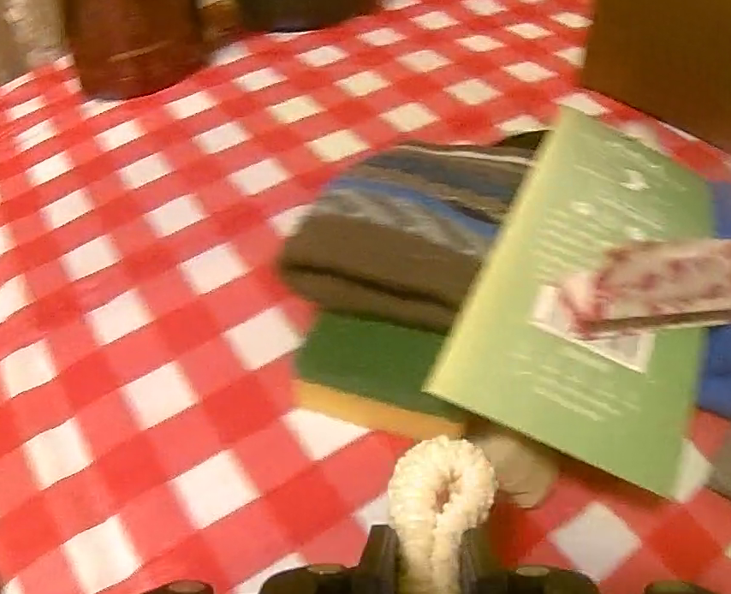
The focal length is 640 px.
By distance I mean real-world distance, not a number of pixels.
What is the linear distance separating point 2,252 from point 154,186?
0.102 m

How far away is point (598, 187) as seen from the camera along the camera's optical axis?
281mm

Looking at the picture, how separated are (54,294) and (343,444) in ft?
0.601

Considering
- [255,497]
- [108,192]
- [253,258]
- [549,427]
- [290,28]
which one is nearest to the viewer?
[549,427]

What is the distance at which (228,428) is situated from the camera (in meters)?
0.263

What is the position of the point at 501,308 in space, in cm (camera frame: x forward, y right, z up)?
(23.3, 5.0, -0.4)

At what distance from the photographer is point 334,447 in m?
0.256

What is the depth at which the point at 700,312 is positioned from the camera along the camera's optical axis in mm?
234

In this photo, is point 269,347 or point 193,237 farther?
point 193,237

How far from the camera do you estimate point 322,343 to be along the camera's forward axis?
25.2 cm

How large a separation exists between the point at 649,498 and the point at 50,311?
30.3 centimetres

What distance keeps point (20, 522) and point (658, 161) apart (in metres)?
0.362

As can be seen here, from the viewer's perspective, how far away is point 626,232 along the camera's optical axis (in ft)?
0.861

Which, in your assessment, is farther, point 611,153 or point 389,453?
point 611,153

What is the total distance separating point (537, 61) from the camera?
458 millimetres

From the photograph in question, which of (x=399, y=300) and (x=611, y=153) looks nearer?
(x=399, y=300)

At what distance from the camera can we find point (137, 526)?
9.18 inches

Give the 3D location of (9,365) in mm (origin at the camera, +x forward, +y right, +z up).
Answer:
(288, -182, -28)

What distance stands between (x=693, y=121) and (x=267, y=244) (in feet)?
0.971

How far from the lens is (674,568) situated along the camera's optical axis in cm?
21.2

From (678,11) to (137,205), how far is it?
0.355 meters

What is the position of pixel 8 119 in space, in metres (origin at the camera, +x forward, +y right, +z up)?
(0.448, -0.290, 0.152)

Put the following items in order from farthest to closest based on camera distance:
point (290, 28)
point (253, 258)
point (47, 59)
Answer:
point (47, 59), point (290, 28), point (253, 258)
